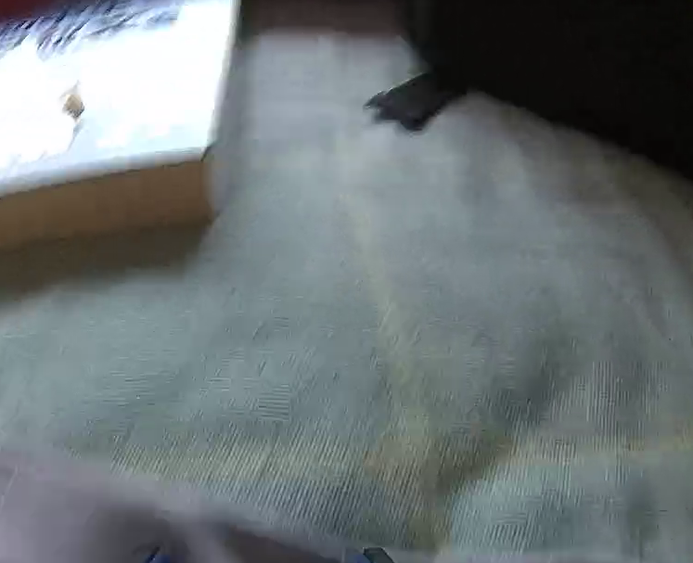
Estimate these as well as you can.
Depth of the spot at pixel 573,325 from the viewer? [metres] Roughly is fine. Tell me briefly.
The z-distance from the camera to the spot at pixel 573,325 is 0.22 m.
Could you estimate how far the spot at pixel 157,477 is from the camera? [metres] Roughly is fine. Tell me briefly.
The distance from the camera to the spot at pixel 157,477 is 0.17 m.
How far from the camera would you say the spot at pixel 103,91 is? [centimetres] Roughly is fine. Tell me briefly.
In camera coordinates, the spot at pixel 103,91 has a depth of 30 cm.
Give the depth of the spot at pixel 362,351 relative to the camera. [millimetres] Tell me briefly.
Seen from the camera, the spot at pixel 362,351 lies at a depth of 203 mm.
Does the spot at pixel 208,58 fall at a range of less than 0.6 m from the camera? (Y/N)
Y
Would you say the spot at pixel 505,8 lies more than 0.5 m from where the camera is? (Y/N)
N
